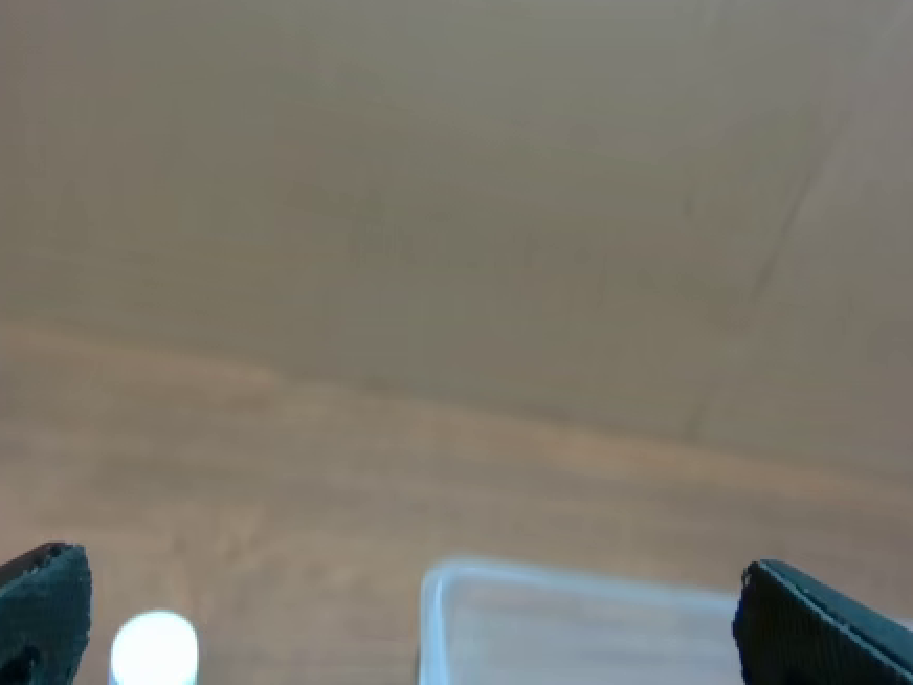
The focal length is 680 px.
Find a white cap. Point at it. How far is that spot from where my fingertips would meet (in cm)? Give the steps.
Where the fingertips would meet: at (404, 584), depth: about 9.5 cm
White cap: at (153, 648), depth: about 24.1 cm
Ahead = object depth - fingertip depth = 24.1 - 9.5 = 14.6 cm
Right of the fingertips: about -9.1 cm
Down from the fingertips: about 7.5 cm
Distance = sqrt(ahead^2 + right^2 + down^2) = sqrt(14.6^2 + (-9.1)^2 + 7.5^2) = 18.8 cm
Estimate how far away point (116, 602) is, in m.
0.383
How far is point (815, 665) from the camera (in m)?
0.078
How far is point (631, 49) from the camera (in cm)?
54.9
